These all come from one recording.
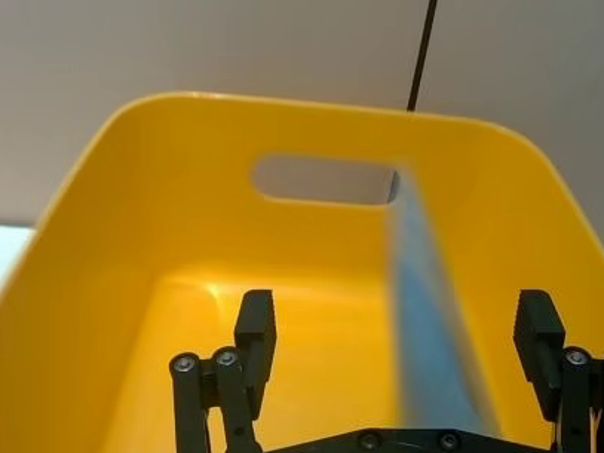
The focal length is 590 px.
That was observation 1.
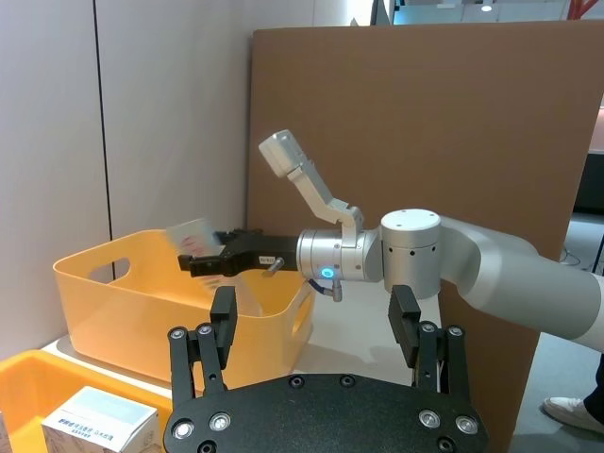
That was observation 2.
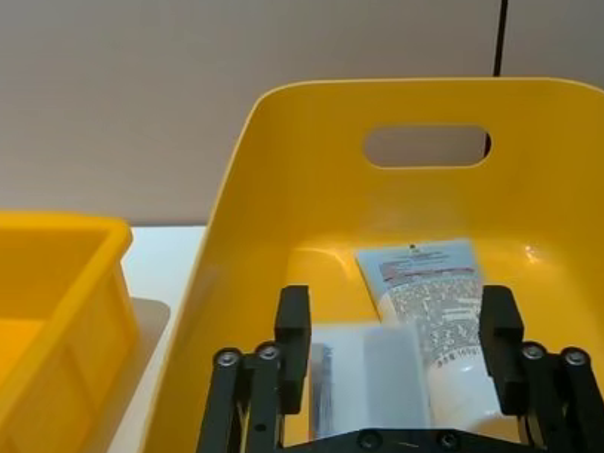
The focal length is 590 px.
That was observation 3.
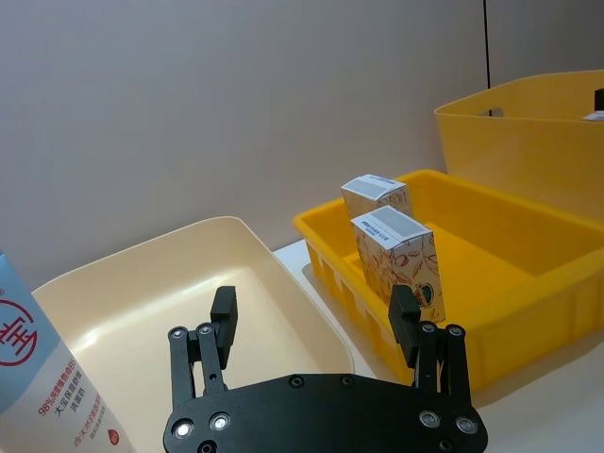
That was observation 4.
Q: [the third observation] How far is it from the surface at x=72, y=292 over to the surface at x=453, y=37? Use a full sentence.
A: As the crow flies, the surface at x=72, y=292 to the surface at x=453, y=37 is 9.9 inches.
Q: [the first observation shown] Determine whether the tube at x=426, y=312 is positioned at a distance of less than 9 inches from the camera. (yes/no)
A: no
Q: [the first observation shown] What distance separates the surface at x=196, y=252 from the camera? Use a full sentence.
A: The surface at x=196, y=252 lies at roughly 13.4 inches from the camera.
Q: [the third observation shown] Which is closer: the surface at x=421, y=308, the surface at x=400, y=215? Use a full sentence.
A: Comparing the surface at x=421, y=308 with the surface at x=400, y=215, the nearer to the camera is the surface at x=421, y=308.
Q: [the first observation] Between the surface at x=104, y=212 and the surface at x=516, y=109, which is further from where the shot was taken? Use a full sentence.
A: Depth comparison of the surface at x=516, y=109 and the surface at x=104, y=212: the farther is the surface at x=516, y=109.
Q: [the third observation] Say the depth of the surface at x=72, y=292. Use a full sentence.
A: The range from the camera to the surface at x=72, y=292 is 10.9 inches.
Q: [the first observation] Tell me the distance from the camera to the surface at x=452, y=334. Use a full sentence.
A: In camera coordinates, the surface at x=452, y=334 has a depth of 12.9 inches.
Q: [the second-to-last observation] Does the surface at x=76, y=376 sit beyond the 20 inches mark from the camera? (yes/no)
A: no
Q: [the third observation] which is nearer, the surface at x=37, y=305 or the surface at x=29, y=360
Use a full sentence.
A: When the surface at x=37, y=305 and the surface at x=29, y=360 are compared by distance to the camera, the closer is the surface at x=29, y=360.
